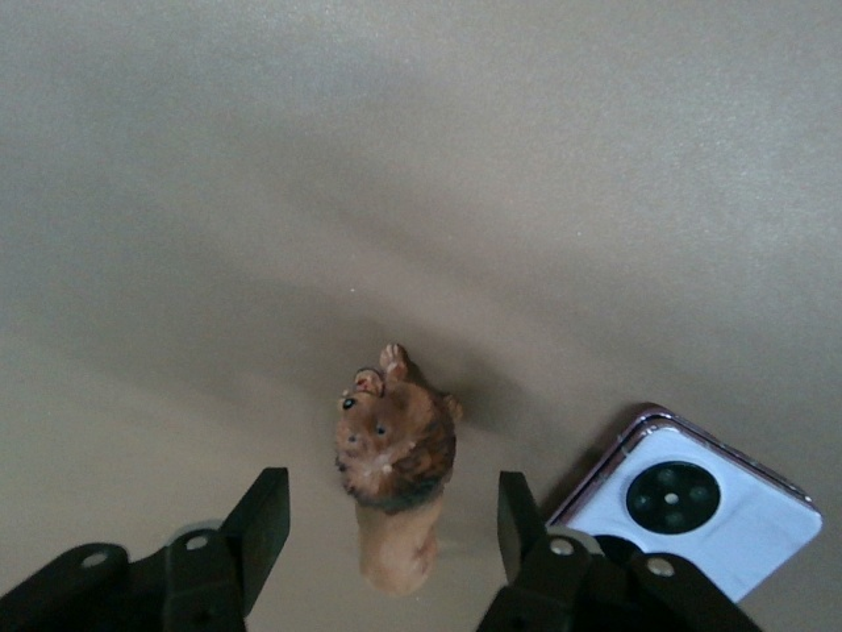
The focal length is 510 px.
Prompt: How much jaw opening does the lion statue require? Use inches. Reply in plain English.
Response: Looks like 1.2 in.

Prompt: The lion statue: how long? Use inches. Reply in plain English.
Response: Around 3.1 in long.

